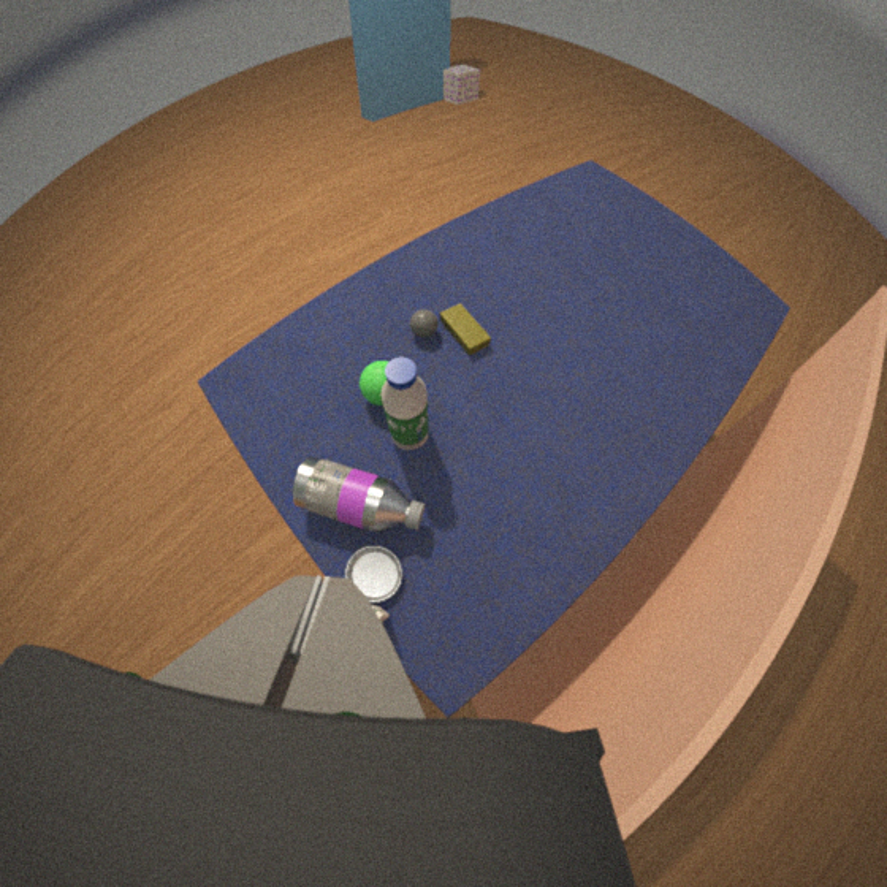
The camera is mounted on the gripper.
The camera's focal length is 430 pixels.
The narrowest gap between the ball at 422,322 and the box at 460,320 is 0.010 m.
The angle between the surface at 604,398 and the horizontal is 0°.
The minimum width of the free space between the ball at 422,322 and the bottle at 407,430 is 0.116 m.
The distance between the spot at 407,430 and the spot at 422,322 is 0.173 m.
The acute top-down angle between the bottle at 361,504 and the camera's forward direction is 75°.
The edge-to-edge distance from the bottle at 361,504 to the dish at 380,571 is 0.016 m.
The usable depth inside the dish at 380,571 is 0.010 m.
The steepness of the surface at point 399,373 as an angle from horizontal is 1°.
